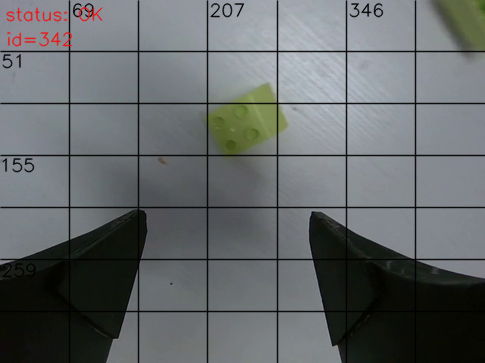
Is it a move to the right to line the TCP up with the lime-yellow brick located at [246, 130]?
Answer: Yep
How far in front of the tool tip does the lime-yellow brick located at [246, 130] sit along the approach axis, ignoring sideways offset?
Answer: 0.064 meters
